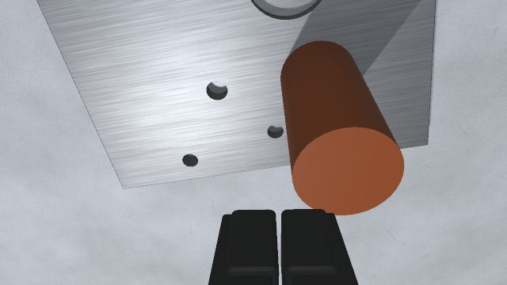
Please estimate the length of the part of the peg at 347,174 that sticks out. roughly 2.7 inches
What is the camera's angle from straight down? roughly 33 deg
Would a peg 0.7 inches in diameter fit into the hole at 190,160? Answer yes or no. no
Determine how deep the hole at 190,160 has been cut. roughly 0.4 inches
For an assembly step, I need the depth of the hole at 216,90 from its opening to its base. roughly 0.3 inches
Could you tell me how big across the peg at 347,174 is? roughly 1.3 inches
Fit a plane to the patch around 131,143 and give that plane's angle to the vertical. roughly 90 deg
